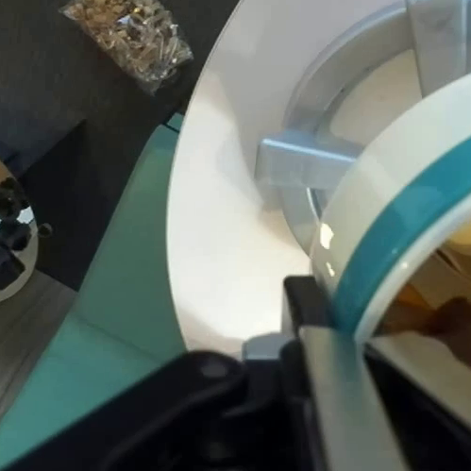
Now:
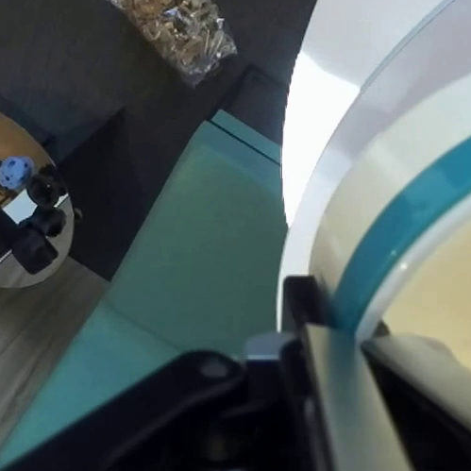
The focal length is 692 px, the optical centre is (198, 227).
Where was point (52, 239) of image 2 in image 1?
[17, 253]
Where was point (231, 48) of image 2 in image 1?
[187, 54]
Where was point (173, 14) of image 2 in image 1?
[125, 22]
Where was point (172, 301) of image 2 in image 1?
[138, 308]
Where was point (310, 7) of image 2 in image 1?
hidden
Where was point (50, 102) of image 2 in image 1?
[11, 117]
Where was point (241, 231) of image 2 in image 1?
hidden
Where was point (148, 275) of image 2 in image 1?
[113, 283]
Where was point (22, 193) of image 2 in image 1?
out of view
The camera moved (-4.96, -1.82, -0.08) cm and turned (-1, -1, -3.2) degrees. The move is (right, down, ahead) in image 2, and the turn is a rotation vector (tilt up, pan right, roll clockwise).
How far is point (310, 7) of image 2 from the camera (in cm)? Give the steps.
Match in image 1: hidden, so can't triangulate
Depth ≈ 143.7 cm
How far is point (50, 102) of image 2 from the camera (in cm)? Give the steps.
Match in image 1: (11, 117)
Lens distortion: small
With the camera's turn undone = (11, 117) rotated by (1, 1, 3.2) degrees = (30, 95)
Disparity in x = 30 - 50 = -20 px
Pixels from centre = 30 - 198 = -168 px
Depth = (focal length × move right - pixels from centre × move ahead) / disparity = (692 × (-4.96) - (-168) × (-0.08)) / (-20) = (-3432.32 - 13.44) / (-20) = -3445.76 / (-20) = 172.3 cm
